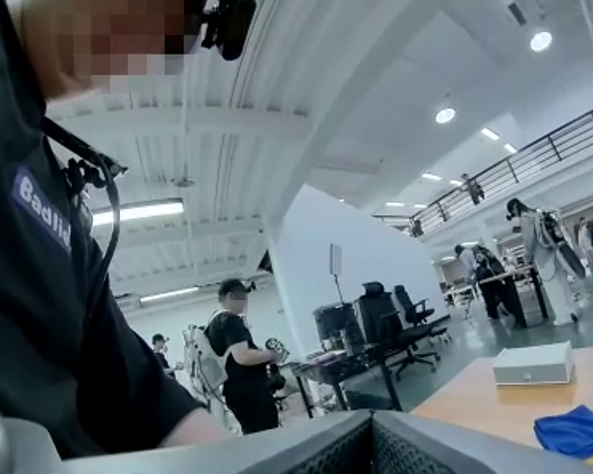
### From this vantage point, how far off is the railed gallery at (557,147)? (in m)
2.910 metres

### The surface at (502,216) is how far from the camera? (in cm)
373.5 centimetres

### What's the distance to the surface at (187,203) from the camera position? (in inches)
114.7 inches

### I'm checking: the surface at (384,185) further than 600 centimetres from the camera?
no

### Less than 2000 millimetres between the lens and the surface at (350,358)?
yes

